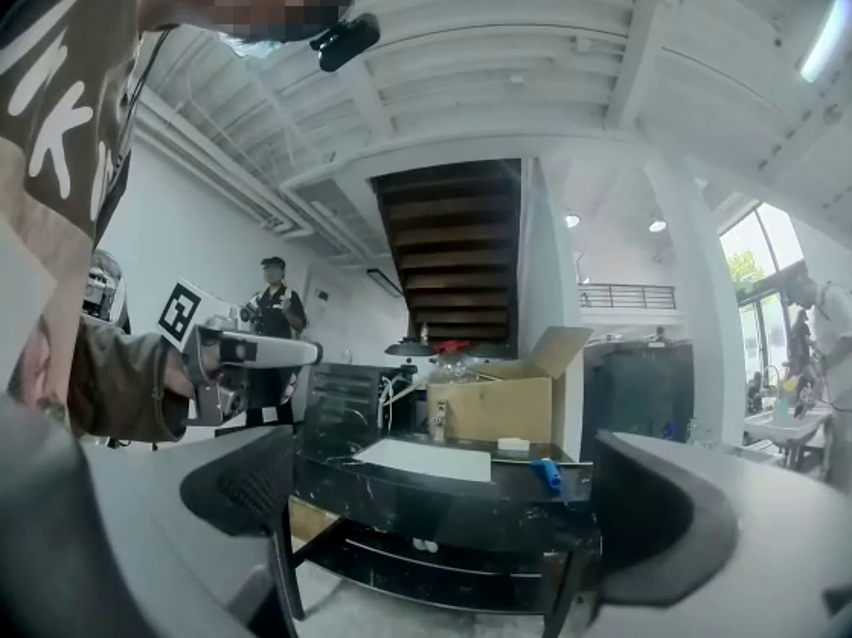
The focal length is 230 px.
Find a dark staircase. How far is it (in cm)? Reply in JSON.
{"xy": [453, 236], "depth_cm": 216.6}
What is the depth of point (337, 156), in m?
1.567
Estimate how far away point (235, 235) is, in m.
1.824
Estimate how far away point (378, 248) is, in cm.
303.1
